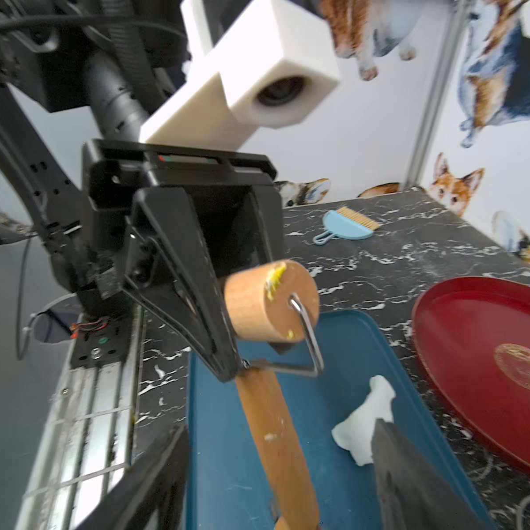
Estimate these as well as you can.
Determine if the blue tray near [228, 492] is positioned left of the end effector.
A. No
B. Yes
B
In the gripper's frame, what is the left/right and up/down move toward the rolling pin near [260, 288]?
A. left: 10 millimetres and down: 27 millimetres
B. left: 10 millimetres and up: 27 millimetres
B
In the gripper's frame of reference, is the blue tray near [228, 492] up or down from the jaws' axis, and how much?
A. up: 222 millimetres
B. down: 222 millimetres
B
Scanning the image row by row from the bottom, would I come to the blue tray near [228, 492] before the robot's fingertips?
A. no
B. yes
B
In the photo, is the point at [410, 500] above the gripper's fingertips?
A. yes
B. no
B
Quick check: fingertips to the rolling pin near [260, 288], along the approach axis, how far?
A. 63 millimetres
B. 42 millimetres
B
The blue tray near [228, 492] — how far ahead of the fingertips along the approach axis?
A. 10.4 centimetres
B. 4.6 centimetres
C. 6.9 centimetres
A
